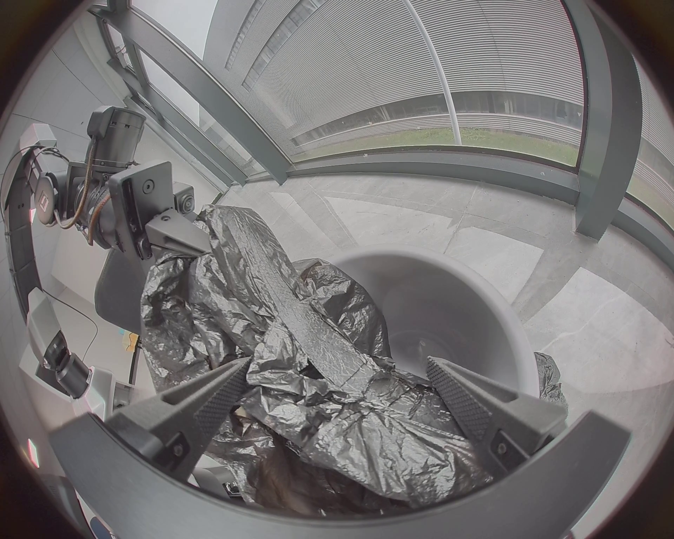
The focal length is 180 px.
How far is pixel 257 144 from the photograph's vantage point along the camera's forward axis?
0.958 metres

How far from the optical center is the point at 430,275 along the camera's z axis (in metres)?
0.131

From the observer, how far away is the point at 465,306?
0.112m

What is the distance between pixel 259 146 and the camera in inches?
38.11

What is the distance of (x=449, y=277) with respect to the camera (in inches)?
4.54

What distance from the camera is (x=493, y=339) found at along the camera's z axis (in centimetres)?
8.9
